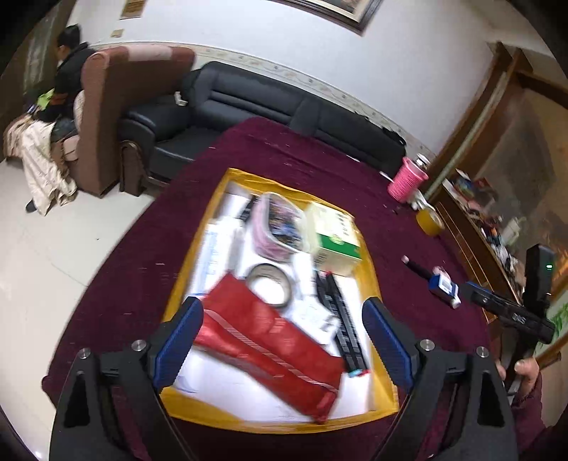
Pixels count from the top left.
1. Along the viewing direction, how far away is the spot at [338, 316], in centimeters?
Around 24.3 centimeters.
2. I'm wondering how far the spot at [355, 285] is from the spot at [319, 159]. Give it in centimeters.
Around 43.9 centimeters.
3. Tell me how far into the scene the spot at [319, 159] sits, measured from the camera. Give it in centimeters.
Around 61.6 centimeters.
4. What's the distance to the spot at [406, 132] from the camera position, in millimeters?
Around 1569 millimeters.
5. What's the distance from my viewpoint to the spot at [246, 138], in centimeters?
Around 51.3 centimeters.
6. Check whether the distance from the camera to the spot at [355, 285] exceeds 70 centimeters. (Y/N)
N.
